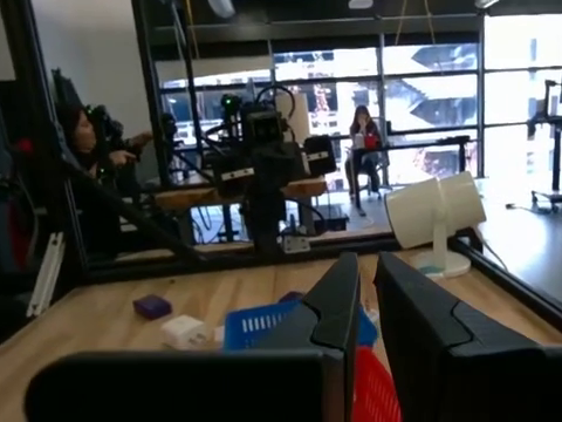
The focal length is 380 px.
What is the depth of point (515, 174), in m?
4.505
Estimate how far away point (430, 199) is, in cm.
62.1
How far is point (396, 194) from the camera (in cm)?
64.8
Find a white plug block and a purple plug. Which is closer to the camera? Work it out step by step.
White plug block: at (184, 329), depth ≈ 48.2 cm
Purple plug: at (153, 306), depth ≈ 57.7 cm
Comparison: 48.2 < 57.7
Closer: white plug block
